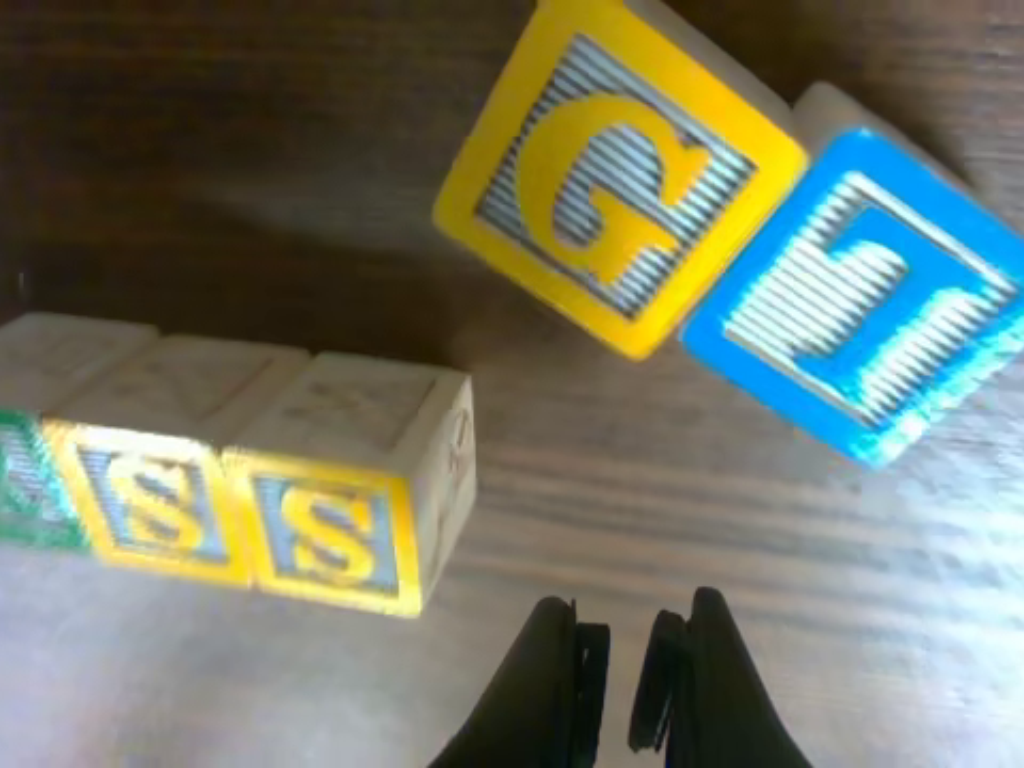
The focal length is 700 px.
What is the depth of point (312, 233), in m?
0.115
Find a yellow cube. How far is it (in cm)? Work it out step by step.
Position in the image: (628, 167)
Endpoints: (500, 81), (739, 246)
Span in pixels = √((739 − 500)² + (246 − 81)²) = 290 px
True span ≈ 3.0 cm
Distance = focal length × true span ÷ span in pixels = 700 × 3.0 ÷ 290 = 7.2 cm
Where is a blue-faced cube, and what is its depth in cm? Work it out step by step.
Position in the image: (884, 295)
Endpoints: (780, 412), (951, 177)
Span in pixels = √((951 − 780)² + (412 − 177)²) = 291 px
True span ≈ 3.0 cm
Distance = focal length × true span ÷ span in pixels = 700 × 3.0 ÷ 291 = 7.2 cm
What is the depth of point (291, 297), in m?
0.123
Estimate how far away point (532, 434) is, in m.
0.129
